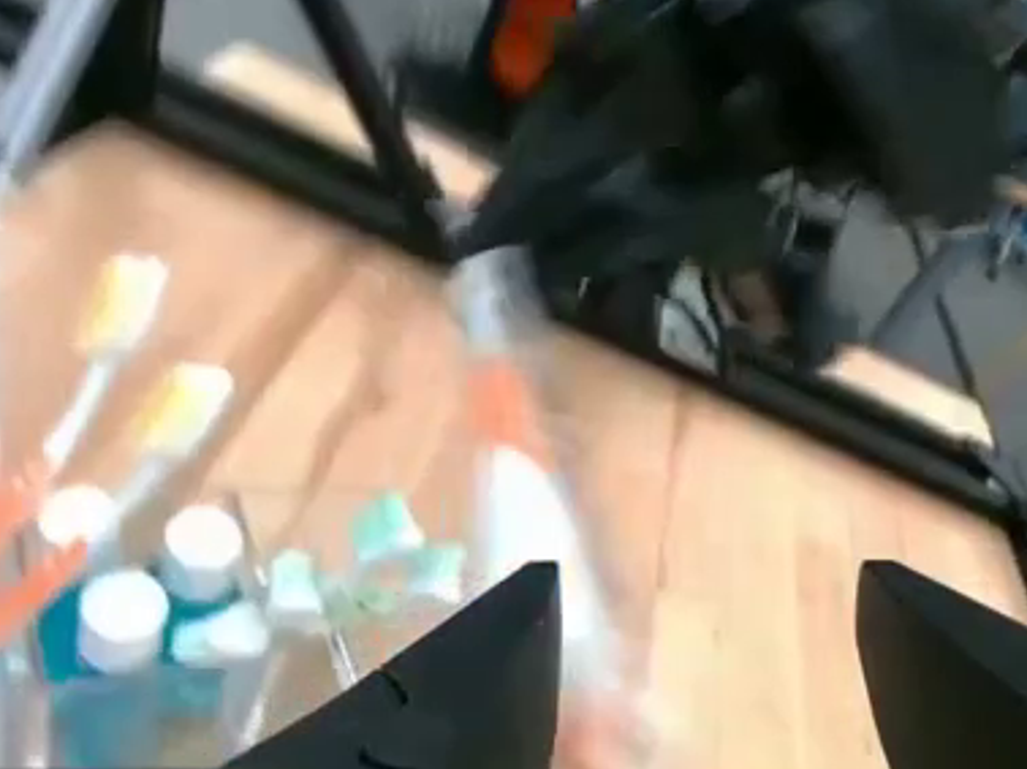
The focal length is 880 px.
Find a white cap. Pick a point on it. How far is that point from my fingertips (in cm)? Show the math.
Where the fingertips would meet: at (707, 593), depth ≈ 10.9 cm
White cap: at (120, 629), depth ≈ 24.8 cm
Forward = object depth - fingertip depth = 24.8 - 10.9 = 13.9 cm
Right of the fingertips ≈ -15.4 cm
Down from the fingertips ≈ 3.4 cm
Distance = √(forward² + right² + down²) = √(13.9² + (-15.4)² + 3.4²) = 21.0 cm
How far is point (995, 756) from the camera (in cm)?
7.2
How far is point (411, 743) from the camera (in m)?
0.062
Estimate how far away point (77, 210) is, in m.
0.498
